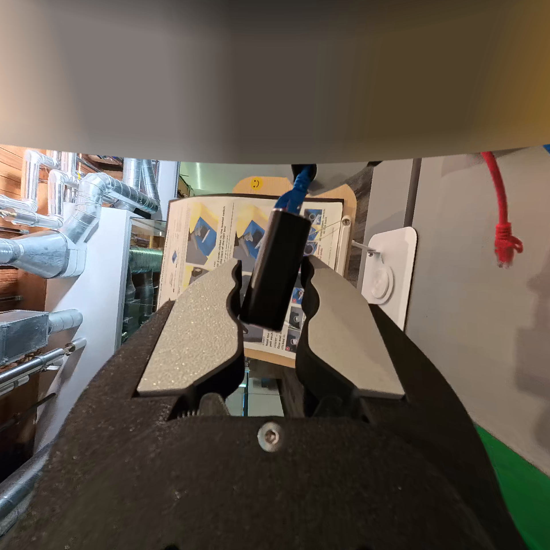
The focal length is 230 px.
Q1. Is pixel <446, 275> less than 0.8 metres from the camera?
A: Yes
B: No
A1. A

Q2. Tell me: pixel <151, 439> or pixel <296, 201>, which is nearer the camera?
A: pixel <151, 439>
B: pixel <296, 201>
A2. A

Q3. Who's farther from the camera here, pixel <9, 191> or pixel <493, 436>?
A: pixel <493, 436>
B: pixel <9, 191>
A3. B

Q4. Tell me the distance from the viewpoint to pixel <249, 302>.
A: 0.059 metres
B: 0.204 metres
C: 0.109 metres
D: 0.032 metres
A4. C

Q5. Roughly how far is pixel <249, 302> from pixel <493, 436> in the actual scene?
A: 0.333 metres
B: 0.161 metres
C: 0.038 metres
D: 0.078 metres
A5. A

